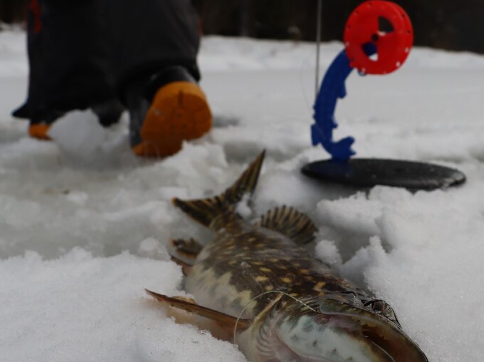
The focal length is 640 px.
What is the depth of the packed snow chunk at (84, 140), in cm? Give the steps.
Edge pixels: (43, 145), (130, 150)
True span ~ 13.6 cm
Span in pixels = sqrt((130 - 43)**2 + (150 - 145)**2) = 87 px
Depth = focal length * true span / span in pixels = 640 * 13.6 / 87 = 100.0 cm
